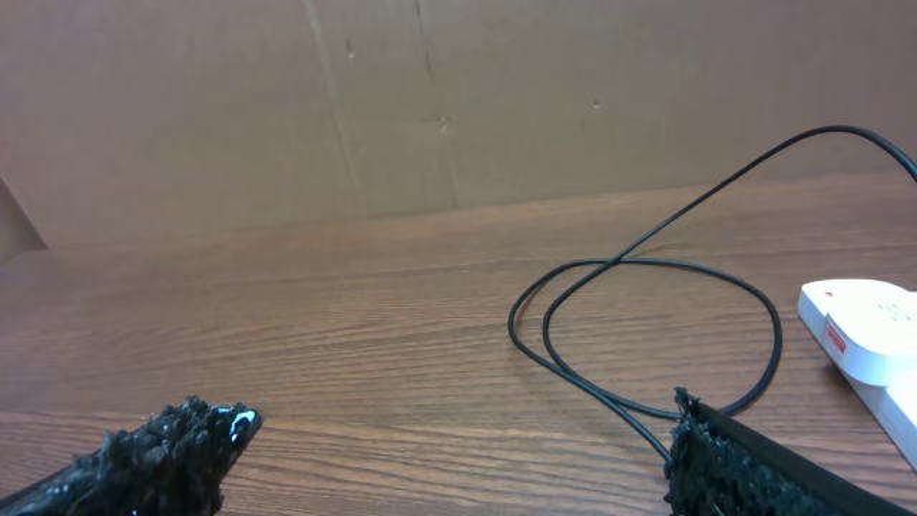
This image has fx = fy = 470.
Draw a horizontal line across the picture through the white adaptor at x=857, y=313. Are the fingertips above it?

No.

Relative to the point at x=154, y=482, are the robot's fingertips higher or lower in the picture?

Higher.

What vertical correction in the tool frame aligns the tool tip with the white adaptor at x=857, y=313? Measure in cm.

Down: 7.1 centimetres.

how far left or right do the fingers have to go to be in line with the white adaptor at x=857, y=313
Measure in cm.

Right: 23.5 centimetres.

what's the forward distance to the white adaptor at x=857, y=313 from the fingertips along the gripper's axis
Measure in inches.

About 6.3 inches.

